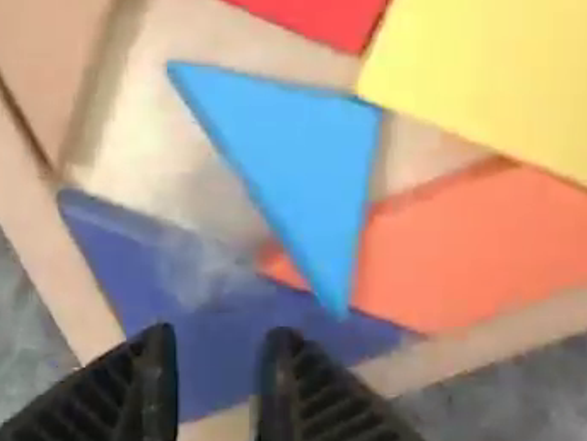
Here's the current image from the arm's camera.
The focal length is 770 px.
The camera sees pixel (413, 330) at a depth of 0.139 meters.
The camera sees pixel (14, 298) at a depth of 0.138 meters.
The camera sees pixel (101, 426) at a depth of 0.100 meters.
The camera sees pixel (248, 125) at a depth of 0.121 meters.
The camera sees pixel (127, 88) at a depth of 0.124 meters.
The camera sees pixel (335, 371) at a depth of 0.115 meters.
